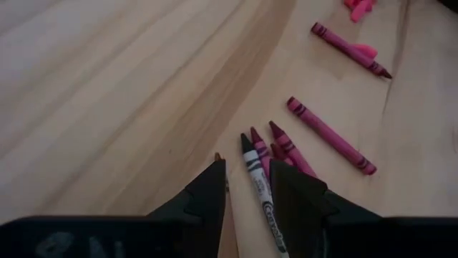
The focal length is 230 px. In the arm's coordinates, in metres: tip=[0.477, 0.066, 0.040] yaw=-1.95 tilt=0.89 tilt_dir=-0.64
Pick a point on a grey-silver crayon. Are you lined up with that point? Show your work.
Grey-silver crayon: at (261, 195)
Where the gripper would land if lowered straight down: (230, 190)
Gap right in the image: about 0.019 m
Gap up in the image: about -0.002 m
Image right, in the arm's axes = (cos(yaw), sin(yaw)) = (cos(-1.95), sin(-1.95)) = (-0.370, -0.929)
Image up, in the arm's axes = (-sin(yaw), cos(yaw)) = (0.929, -0.370)
Move = gap right * image right + gap up * image up = 0.019 * (-0.370, -0.929) + (-0.002) * (0.929, -0.370) = (-0.009, -0.017) m
Goal = tip + move = (0.477, 0.066) + (-0.009, -0.017) = (0.468, 0.049) m
Length of the move = sqrt((-0.009)^2 + (-0.017)^2) = 0.019 m
Lined up (within 0.02 m)? 0.019 < 0.02, so yes
